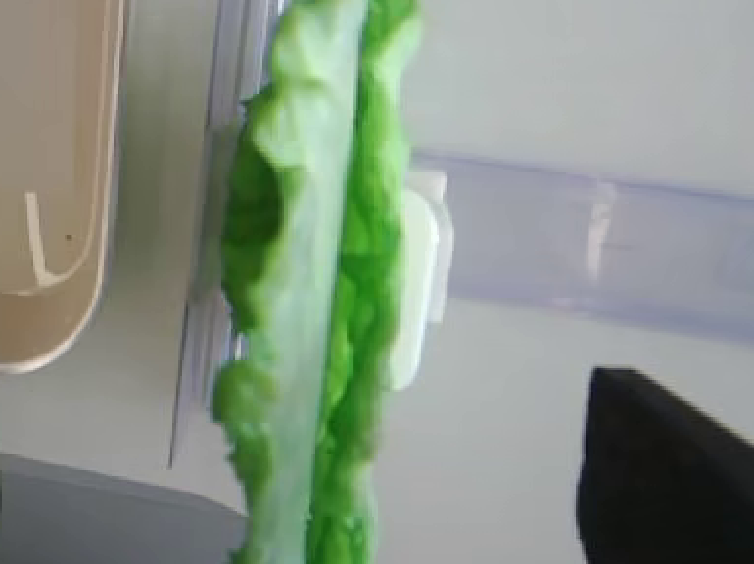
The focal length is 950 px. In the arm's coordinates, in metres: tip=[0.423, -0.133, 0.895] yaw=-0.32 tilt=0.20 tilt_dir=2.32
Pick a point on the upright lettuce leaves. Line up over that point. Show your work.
Upright lettuce leaves: pixel (312, 304)
Going straight down, the gripper lands at: (286, 432)
Gap right in the picture ~ 0.003 m
Gap up in the picture ~ 0.019 m
Picture right, in the arm's axes = (cos(yaw), sin(yaw)) = (cos(-0.32), sin(-0.32)) = (0.949, -0.315)
Picture up, in the arm's axes = (-sin(yaw), cos(yaw)) = (0.315, 0.949)
Move = gap right * picture right + gap up * picture up = 0.003 * (0.949, -0.315) + 0.019 * (0.315, 0.949) = (0.009, 0.017) m
Target = tip + move = (0.423, -0.133) + (0.009, 0.017) = (0.432, -0.116) m
Length of the move = sqrt(0.009**2 + 0.017**2) = 0.019 m
Lined up to begin with (within 0.02 m)? 0.019 < 0.02, so yes
